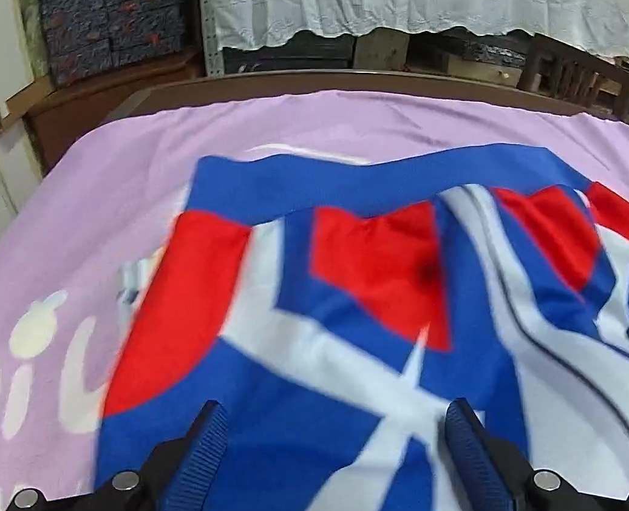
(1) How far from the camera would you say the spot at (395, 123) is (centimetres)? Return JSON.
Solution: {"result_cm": 34.1}
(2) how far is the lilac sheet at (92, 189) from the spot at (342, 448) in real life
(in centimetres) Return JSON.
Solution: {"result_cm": 27.8}
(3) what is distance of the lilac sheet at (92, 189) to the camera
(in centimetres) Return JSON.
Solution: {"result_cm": 26.5}
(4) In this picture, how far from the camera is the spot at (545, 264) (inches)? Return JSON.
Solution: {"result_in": 5.6}
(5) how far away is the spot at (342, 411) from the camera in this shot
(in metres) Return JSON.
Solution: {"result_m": 0.105}
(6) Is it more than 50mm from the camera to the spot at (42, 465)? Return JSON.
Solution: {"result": true}
